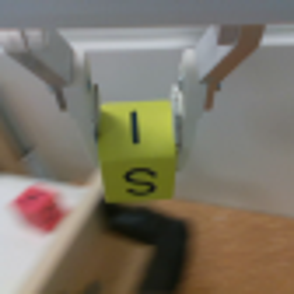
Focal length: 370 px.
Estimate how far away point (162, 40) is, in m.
0.352
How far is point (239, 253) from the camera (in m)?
0.401
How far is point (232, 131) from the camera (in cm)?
36.9
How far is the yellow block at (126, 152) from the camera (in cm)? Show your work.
Physical size ≈ 3.7 cm
Opposite edges: (99, 152), (173, 152)
Size in the image = 173 - 99 = 74 px
Distance = focal length × physical size / size in the image = 370 × 3.7 / 74 = 18.5 cm
